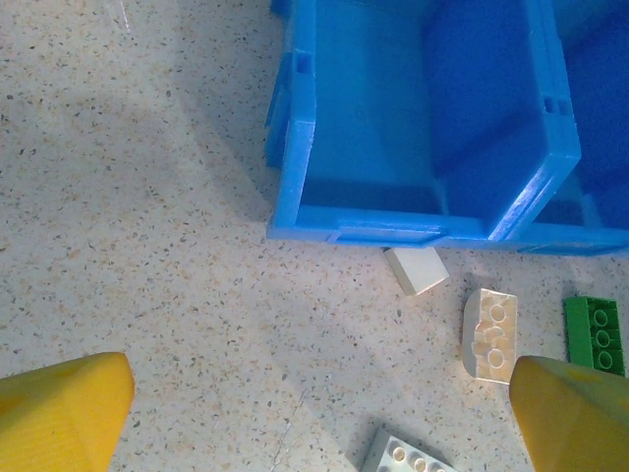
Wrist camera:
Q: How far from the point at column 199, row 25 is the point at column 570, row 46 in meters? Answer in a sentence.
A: The point at column 570, row 46 and the point at column 199, row 25 are 0.347 m apart.
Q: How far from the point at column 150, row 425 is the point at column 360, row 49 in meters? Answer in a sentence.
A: The point at column 360, row 49 and the point at column 150, row 425 are 0.319 m apart.
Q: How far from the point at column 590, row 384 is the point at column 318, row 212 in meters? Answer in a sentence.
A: The point at column 318, row 212 and the point at column 590, row 384 are 0.165 m apart.
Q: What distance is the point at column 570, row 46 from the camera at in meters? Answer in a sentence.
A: The estimated depth of the point at column 570, row 46 from the camera is 0.367 m.
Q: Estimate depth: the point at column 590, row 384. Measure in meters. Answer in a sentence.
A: The estimated depth of the point at column 590, row 384 from the camera is 0.073 m.
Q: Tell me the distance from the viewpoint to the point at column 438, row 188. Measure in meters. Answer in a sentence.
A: Along the camera's viewing axis, the point at column 438, row 188 is 0.306 m out.
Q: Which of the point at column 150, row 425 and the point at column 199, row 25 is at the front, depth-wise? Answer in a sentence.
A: When the point at column 150, row 425 and the point at column 199, row 25 are compared by distance to the camera, the closer is the point at column 150, row 425.
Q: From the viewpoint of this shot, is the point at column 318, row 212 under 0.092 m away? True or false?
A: False
